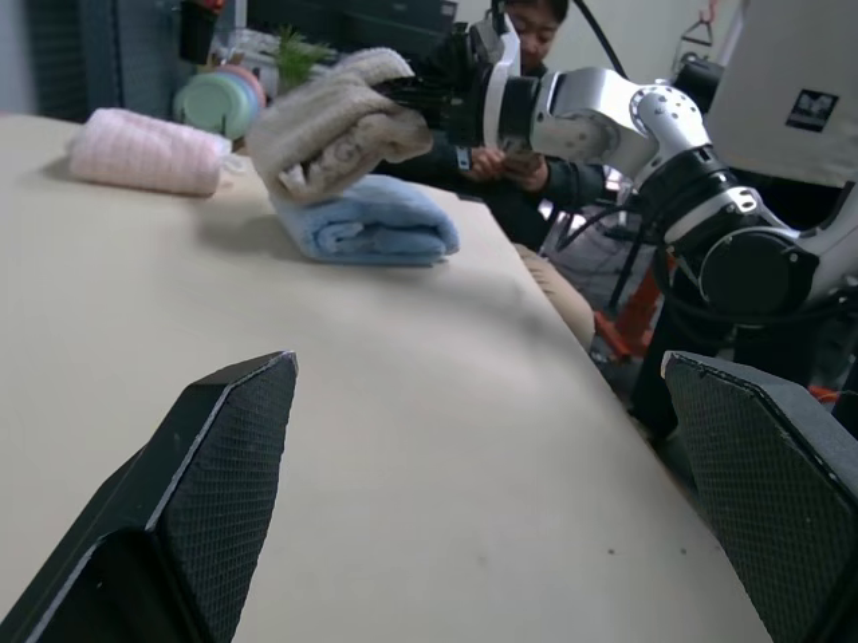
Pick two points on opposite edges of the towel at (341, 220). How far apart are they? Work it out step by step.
Actual span ≈ 14.9 cm
Edges: (280, 220), (449, 220)
Apparent span = 449 - 280 = 169 px
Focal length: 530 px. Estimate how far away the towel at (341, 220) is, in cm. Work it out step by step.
Depth = focal length · actual span / apparent span = 530 · 14.9 / 169 = 46.7 cm
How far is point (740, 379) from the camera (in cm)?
7.8
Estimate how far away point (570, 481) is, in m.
0.262
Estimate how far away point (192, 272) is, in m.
0.376
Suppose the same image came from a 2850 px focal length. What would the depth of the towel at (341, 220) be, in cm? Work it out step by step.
Depth = focal length · actual span / apparent span = 2850 · 14.9 / 169 = 251.3 cm
